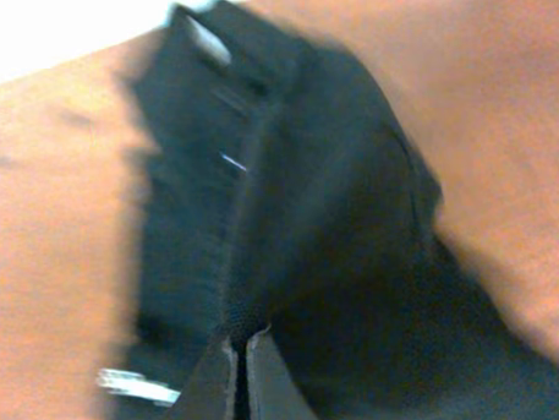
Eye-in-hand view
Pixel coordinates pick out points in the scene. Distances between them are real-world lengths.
The distance separating the spot at pixel (225, 212) and the spot at pixel (20, 294) is roughly 144mm.
The spot at pixel (522, 98) is at a depth of 262mm.
The spot at pixel (20, 294) has a depth from the camera of 241mm.
Of the two, the spot at pixel (225, 212) and the spot at pixel (37, 12), the one nearest the camera is the spot at pixel (225, 212).
The real-world distance between the spot at pixel (454, 307) and the spot at pixel (120, 16) is approximately 319mm.
Along the camera's viewing axis, the spot at pixel (454, 307) is 218mm out.
The camera is separated from the spot at pixel (426, 210) by 238mm.
